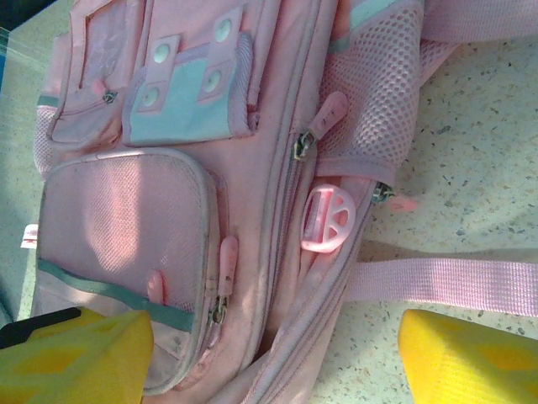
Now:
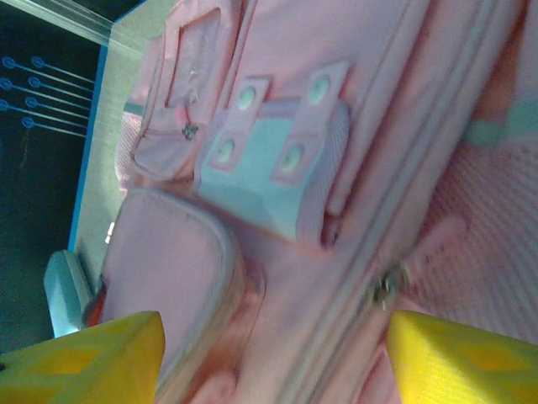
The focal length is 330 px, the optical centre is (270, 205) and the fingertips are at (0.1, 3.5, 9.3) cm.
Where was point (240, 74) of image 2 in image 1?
[152, 37]
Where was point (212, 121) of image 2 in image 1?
[131, 82]
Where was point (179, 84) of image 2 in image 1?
[92, 64]
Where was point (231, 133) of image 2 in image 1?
[153, 82]
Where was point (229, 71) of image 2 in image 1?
[141, 38]
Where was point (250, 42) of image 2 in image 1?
[157, 11]
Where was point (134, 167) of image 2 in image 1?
[54, 146]
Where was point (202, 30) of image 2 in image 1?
[109, 14]
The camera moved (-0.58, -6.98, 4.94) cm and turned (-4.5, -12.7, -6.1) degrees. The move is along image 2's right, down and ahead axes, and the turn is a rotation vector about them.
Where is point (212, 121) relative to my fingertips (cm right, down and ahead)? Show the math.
Same point in image 1: (131, 82)
Lens distortion: small
With the camera's turn undone = (131, 82) rotated by (4.5, 12.7, 6.1) degrees = (222, 50)
Shift in y = 50 − 121 = -71 px
Pixels from centre = 50 − 205 = -155 px
Depth = (focal length × move down − pixels from centre × move ahead) ÷ shift = (330 × (-6.98) − (-155) × 4.94) ÷ (-71) = (-2303.4 − (-765.7)) ÷ (-71) = -1537.7 ÷ (-71) = 21.7 cm
Right of the camera = (x − centre x) × depth ÷ focal length = (212 − 270) × 21.7 ÷ 330 = -3.8 cm
Down from the camera = (y − centre y) × depth ÷ focal length = (121 − 205) × 21.7 ÷ 330 = -5.5 cm
From the fingertips = (right, down, depth) − fingertips = (-3.8, -5.5, 21.7) − (0.1, 3.5, 9.3) = (-3.9, -9.0, 12.4) cm
Between the fingers? no
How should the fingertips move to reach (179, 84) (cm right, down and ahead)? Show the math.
Same point in image 1: (92, 64)
Lens distortion: small
With the camera's turn undone = (92, 64) rotated by (4.5, 12.7, 6.1) degrees = (189, 32)
Shift in y = 32 − 84 = -52 px
Pixels from centre = 32 − 205 = -173 px
Depth = (focal length × move down − pixels from centre × move ahead) ÷ shift = (330 × (-6.98) − (-173) × 4.94) ÷ (-52) = (-2303.4 − (-854.62)) ÷ (-52) = -1448.78 ÷ (-52) = 27.9 cm
Right of the camera = (x − centre x) × depth ÷ focal length = (179 − 270) × 27.9 ÷ 330 = -7.7 cm
Down from the camera = (y − centre y) × depth ÷ focal length = (84 − 205) × 27.9 ÷ 330 = -10.2 cm
From the fingertips = (right, down, depth) − fingertips = (-7.7, -10.2, 27.9) − (0.1, 3.5, 9.3) = (-7.8, -13.7, 18.6) cm
Between the fingers? no
